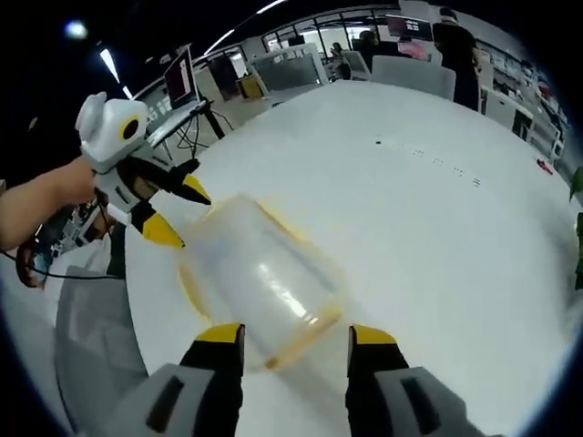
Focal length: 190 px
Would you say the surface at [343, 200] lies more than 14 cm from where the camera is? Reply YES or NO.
YES
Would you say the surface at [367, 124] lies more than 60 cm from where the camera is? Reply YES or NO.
NO
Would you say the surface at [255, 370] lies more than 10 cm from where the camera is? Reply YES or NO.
YES
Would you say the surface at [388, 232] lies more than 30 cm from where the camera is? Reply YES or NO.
NO
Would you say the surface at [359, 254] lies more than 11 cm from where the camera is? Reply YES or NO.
YES
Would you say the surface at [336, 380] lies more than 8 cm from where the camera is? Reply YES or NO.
YES
